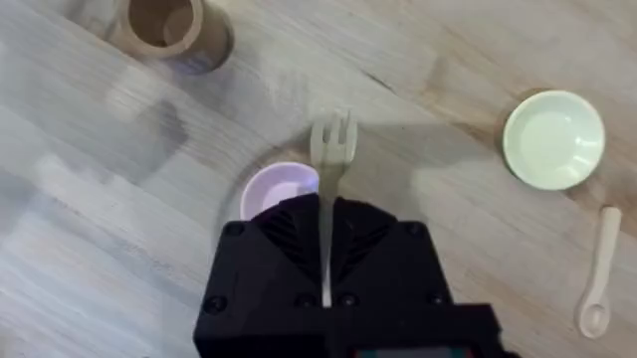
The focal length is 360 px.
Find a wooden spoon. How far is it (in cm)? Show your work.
Position in the image: (599, 273)
Opposite edges: (590, 338), (604, 207)
Span in the image = sqrt((604 - 590)**2 + (338 - 207)**2) = 132 px
Physical span ~ 11.2 cm
Depth = focal length * physical span / span in the image = 360 * 11.2 / 132 = 30.5 cm
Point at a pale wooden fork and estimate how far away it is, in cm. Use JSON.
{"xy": [333, 149], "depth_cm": 19.7}
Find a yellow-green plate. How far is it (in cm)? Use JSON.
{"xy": [554, 140], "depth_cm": 29.6}
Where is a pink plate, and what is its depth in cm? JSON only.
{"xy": [280, 189], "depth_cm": 30.1}
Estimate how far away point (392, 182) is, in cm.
30.5
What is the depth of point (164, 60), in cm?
25.3
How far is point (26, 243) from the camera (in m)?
0.313
